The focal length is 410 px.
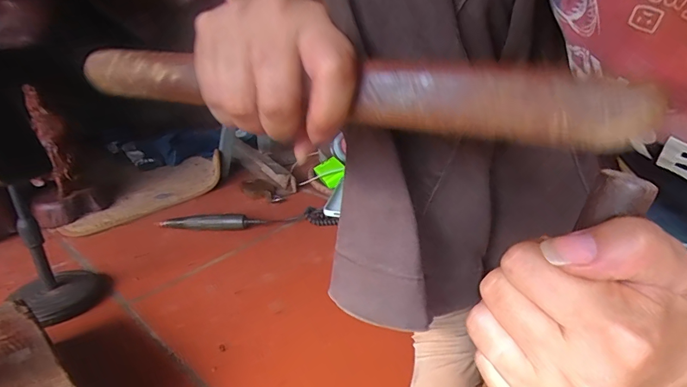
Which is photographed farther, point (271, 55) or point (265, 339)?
point (265, 339)

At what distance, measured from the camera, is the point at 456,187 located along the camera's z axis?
0.293 metres

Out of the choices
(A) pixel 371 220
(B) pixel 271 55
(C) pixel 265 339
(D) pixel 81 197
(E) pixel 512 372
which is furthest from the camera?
(D) pixel 81 197

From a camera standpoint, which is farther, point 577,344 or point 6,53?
point 6,53

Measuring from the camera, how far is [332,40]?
0.610 feet

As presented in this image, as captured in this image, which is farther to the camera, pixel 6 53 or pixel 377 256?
pixel 6 53

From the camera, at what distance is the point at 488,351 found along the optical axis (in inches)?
6.60

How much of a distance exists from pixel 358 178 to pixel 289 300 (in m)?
0.324

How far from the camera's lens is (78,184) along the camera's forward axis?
0.838 metres

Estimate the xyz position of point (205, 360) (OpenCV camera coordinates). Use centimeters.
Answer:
(-15.7, 18.9, 47.1)

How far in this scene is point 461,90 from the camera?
0.557ft

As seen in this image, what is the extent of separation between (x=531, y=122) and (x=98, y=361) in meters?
0.512

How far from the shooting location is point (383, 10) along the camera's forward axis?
241 millimetres

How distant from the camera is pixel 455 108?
171 mm

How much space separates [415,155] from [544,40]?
10.4cm

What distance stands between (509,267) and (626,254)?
1.54 inches

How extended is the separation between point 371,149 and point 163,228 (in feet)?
2.006

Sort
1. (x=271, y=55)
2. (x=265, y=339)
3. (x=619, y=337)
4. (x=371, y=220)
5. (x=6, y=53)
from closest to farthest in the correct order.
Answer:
(x=619, y=337) → (x=271, y=55) → (x=371, y=220) → (x=265, y=339) → (x=6, y=53)

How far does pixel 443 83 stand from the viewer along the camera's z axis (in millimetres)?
172

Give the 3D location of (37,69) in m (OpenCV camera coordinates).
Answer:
(-0.574, -0.232, 0.777)

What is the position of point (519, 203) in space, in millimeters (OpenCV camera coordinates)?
(134, 7, 314)

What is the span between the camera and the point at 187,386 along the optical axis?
17.13 inches

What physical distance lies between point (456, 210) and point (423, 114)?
14.7 cm
